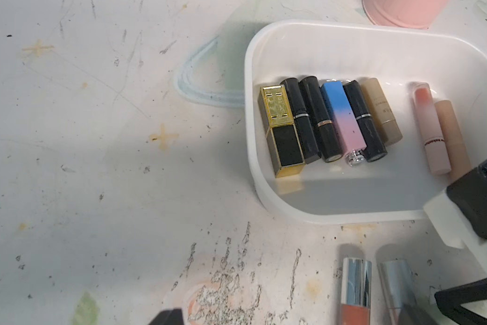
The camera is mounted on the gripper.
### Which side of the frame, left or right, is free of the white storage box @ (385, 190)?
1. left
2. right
1

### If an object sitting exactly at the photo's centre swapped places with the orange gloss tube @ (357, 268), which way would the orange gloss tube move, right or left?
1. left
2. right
1

